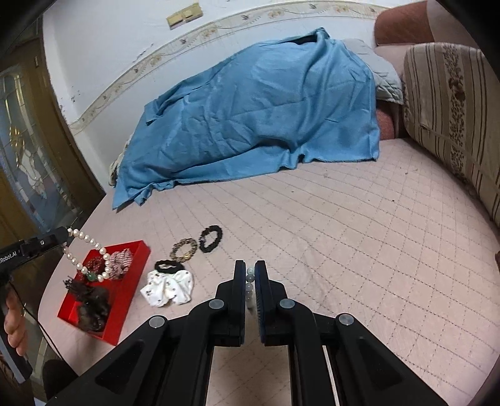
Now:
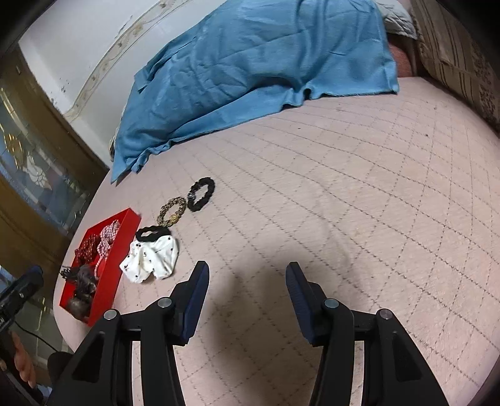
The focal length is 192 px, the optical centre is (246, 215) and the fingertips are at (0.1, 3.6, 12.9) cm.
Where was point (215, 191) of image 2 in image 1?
[223, 238]
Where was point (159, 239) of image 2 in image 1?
[178, 272]
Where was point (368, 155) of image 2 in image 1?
[343, 219]
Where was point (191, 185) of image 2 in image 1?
[202, 230]
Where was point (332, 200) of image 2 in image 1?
[314, 253]
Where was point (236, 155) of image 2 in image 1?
[239, 209]
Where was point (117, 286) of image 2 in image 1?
[128, 307]
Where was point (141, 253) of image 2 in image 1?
[164, 282]
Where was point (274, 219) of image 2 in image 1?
[272, 264]
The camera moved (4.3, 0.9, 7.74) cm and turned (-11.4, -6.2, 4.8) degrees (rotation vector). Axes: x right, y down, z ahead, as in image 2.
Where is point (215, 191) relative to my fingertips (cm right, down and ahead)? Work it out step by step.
In image 1: (223, 238)
Lens distortion: small
Without the rotation = (223, 238) rotated by (11.4, 6.2, -4.8) degrees = (244, 201)
Disparity in x = 244 - 215 = 29 px
Pixels from centre = 244 - 246 = -2 px
Depth = (focal length * move right - pixels from centre * move ahead) / disparity = (192 * 4.3 - (-2) * 7.74) / 29 = (825.6 - (-15.48)) / 29 = 841.08 / 29 = 29.0 cm
Right of the camera = (x - centre x) * depth / focal length = (215 - 246) * 29.0 / 192 = -4.7 cm
Down from the camera = (y - centre y) * depth / focal length = (191 - 215) * 29.0 / 192 = -3.6 cm
From the fingertips = (right, down, depth) - fingertips = (-4.7, -3.6, 29.0) - (0.1, 3.6, 12.9) = (-4.8, -7.2, 16.1) cm
If I closed now, would that point be between the fingertips? no
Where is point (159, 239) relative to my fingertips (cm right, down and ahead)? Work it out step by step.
In image 1: (178, 272)
Lens distortion: small
Without the rotation = (178, 272) rotated by (11.4, 6.2, -4.8) degrees = (206, 235)
Disparity in x = 206 - 159 = 47 px
Pixels from centre = 206 - 246 = -40 px
Depth = (focal length * move right - pixels from centre * move ahead) / disparity = (192 * 4.3 - (-40) * 7.74) / 47 = (825.6 - (-309.6)) / 47 = 1135.2 / 47 = 24.2 cm
Right of the camera ~ -11.9 cm
Down from the camera ~ 3.3 cm
From the fingertips = (right, down, depth) - fingertips = (-11.9, 3.3, 24.2) - (0.1, 3.6, 12.9) = (-12.0, -0.3, 11.3) cm
If I closed now, would that point be between the fingertips? no
